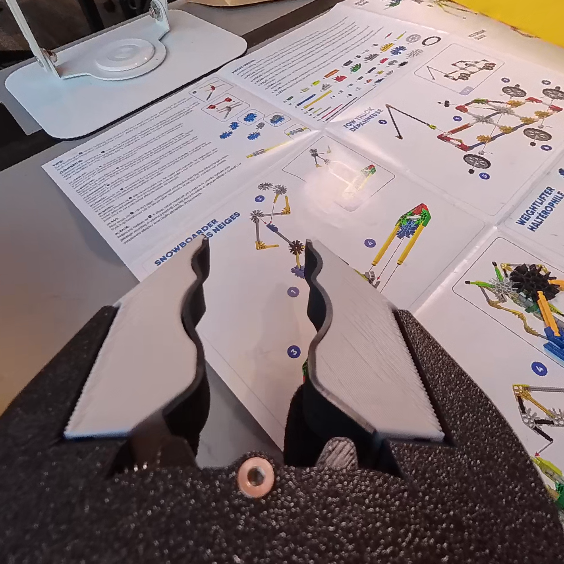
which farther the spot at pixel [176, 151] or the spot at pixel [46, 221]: the spot at pixel [176, 151]
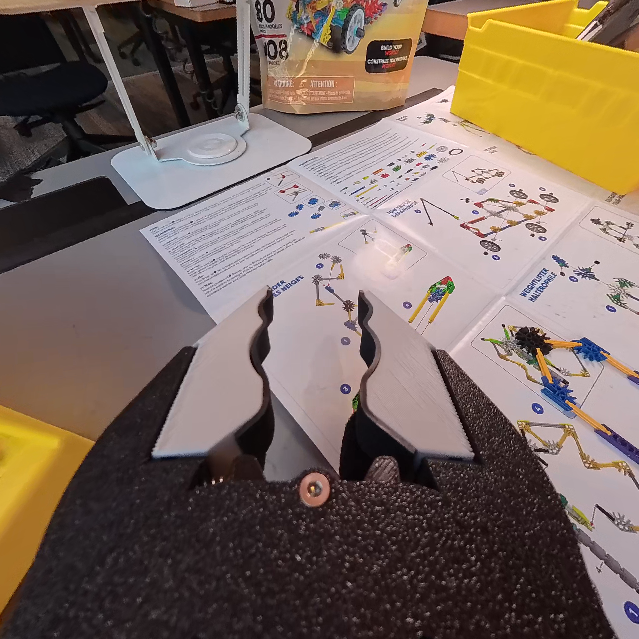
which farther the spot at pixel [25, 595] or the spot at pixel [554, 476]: the spot at pixel [554, 476]
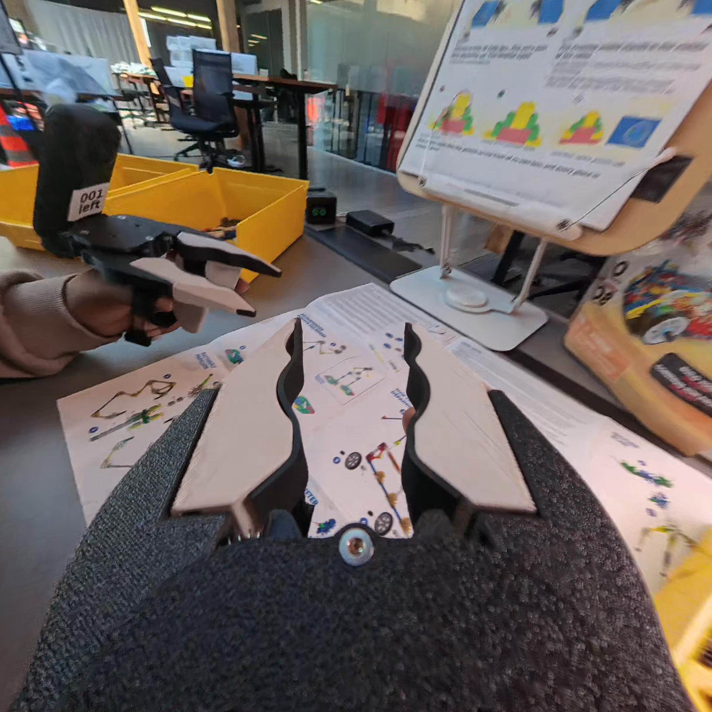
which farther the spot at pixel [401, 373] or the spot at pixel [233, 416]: the spot at pixel [401, 373]
